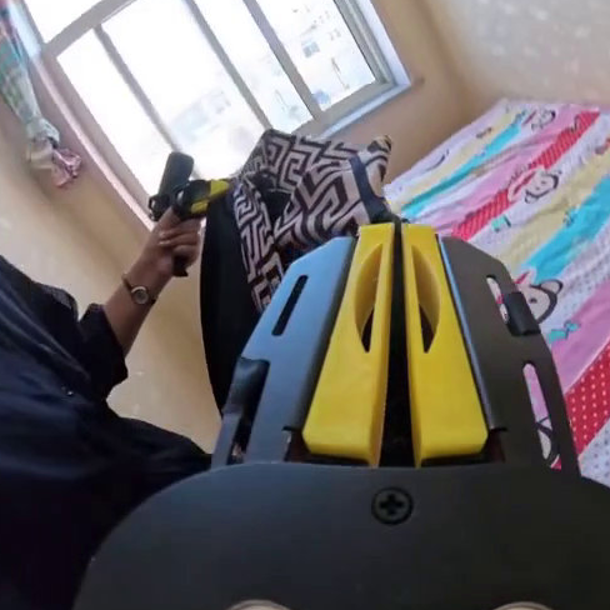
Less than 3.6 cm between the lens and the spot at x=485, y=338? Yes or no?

No

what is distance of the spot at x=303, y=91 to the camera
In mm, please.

Roughly 1585 mm.

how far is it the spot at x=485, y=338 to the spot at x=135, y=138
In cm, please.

About 191.3 cm, straight-line.

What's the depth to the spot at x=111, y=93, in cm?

Maybe 142.2 cm.

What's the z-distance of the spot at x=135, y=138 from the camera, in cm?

I'd say 155.2 cm.

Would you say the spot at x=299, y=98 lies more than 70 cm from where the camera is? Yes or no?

Yes

